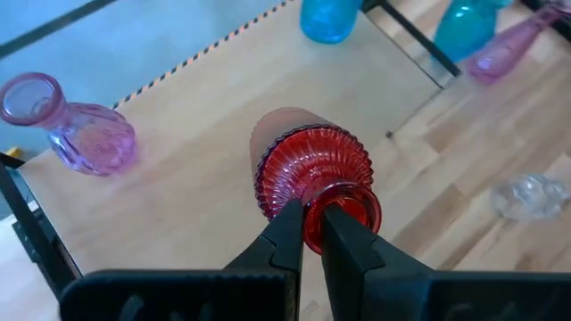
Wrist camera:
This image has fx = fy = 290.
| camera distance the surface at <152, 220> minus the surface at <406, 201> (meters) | -0.17 |
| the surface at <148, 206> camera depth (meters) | 0.27 |
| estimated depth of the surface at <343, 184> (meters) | 0.10 |
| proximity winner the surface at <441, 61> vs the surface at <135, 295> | surface at <135, 295> |
